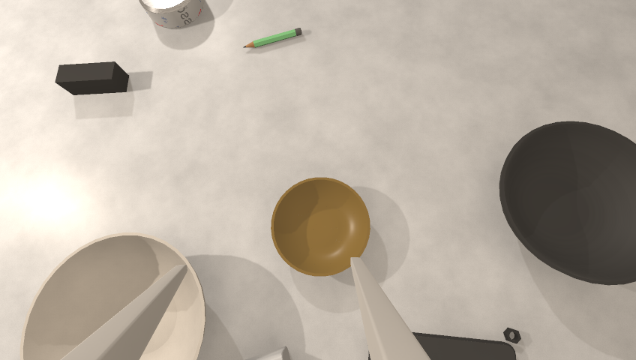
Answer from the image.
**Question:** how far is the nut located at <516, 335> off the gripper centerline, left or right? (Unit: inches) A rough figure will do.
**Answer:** Just about 9 inches right.

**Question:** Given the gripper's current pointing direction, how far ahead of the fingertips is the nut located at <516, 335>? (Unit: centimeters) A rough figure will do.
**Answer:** 11 centimeters in the pointing direction.

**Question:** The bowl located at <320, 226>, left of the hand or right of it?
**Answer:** Going by the photo, right.

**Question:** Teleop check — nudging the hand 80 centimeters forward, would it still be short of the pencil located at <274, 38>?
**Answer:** No.

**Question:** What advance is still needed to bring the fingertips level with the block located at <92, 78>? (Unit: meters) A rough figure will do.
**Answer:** Looks like 0.29 meters.

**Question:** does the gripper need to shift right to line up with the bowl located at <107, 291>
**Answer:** No.

